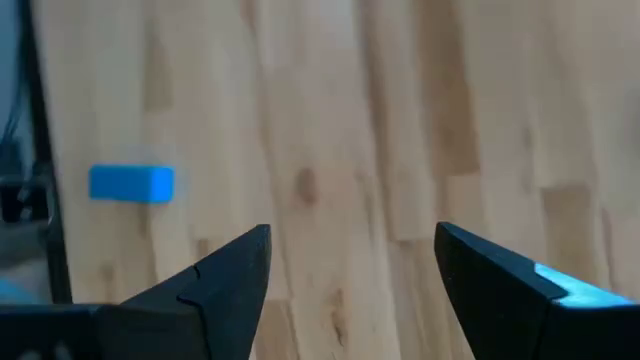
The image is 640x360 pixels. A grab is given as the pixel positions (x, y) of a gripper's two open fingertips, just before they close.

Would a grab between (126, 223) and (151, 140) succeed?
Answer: Yes

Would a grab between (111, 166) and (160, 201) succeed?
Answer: No

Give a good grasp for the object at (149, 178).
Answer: [[137, 210], [138, 155]]

